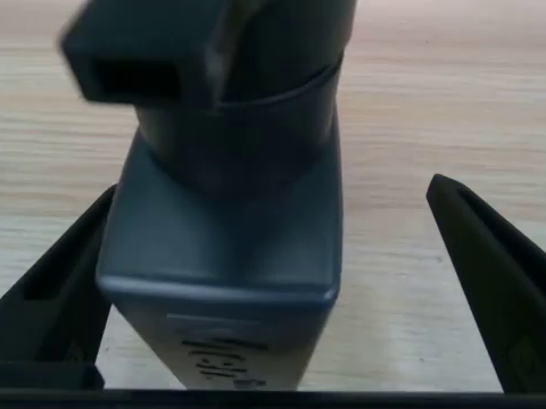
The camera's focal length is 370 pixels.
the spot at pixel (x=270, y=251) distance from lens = 0.063 m.
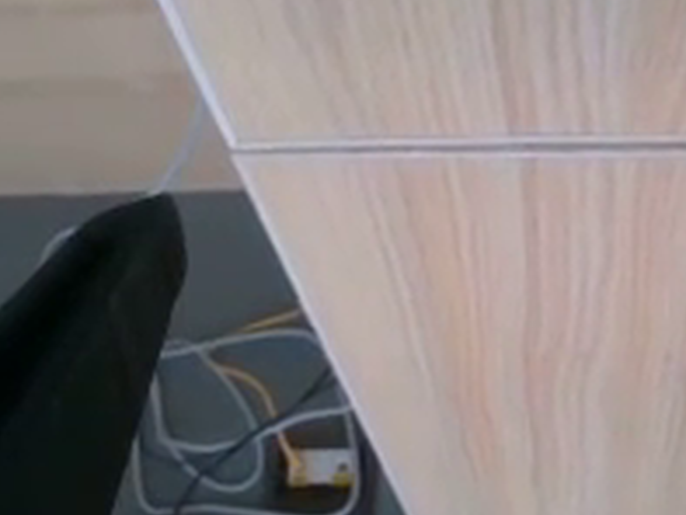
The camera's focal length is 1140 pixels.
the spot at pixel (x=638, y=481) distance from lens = 0.641 m.
